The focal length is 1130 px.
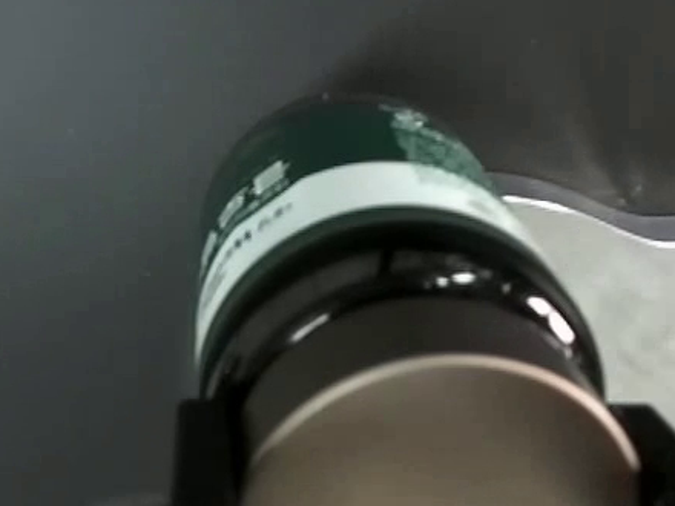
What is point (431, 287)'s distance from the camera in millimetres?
166

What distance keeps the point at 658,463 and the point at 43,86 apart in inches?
8.14

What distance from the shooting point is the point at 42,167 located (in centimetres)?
30.8

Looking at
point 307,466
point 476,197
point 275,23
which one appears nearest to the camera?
point 307,466

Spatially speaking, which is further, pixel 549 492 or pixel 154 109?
pixel 154 109

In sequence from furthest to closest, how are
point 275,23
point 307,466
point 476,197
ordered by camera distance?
point 275,23 → point 476,197 → point 307,466

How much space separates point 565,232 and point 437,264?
131 millimetres

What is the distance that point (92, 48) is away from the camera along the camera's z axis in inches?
11.69

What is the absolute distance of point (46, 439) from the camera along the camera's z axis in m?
0.338

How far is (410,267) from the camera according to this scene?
0.554 ft

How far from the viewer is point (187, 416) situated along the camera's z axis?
0.152m

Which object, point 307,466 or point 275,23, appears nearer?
point 307,466

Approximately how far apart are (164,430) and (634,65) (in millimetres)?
167

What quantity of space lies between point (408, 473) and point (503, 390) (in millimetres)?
17

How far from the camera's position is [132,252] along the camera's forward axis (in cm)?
31.7

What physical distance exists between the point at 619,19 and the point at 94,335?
16.6 cm

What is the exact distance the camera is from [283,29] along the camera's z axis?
296mm

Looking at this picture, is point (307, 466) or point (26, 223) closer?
point (307, 466)

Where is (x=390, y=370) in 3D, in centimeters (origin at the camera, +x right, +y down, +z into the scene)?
(0.7, 1.5, 14.5)

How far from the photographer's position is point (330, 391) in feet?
0.477

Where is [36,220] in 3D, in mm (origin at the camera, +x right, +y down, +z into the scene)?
(-85, -9, 313)

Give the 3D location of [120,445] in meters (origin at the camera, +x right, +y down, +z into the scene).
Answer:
(-0.067, 0.059, 0.339)
